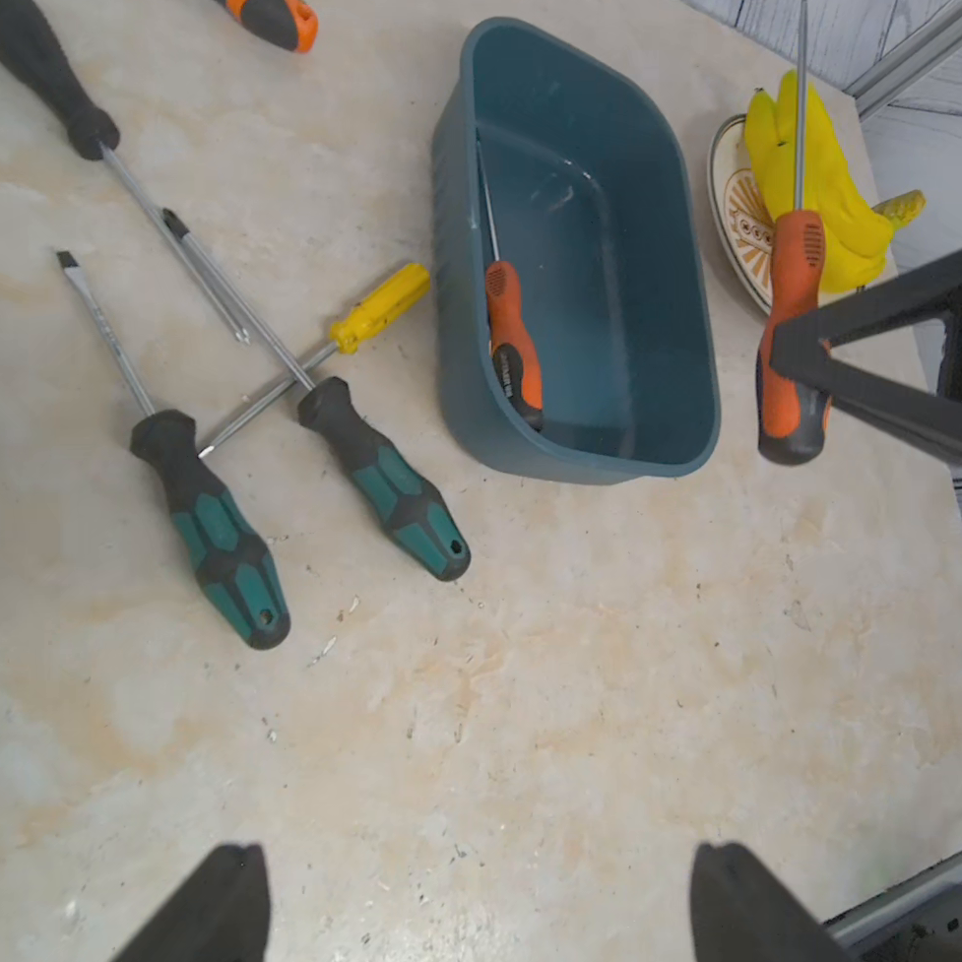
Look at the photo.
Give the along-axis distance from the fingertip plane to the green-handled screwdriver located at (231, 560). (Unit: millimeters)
159 mm
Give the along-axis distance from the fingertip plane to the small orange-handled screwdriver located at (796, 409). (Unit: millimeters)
151 mm
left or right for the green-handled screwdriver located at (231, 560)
left
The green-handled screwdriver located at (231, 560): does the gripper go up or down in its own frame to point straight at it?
down
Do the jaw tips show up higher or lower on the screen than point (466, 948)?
higher
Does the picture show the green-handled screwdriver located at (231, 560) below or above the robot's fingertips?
above
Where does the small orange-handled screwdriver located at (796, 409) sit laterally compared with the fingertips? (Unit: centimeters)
11.6 cm to the right
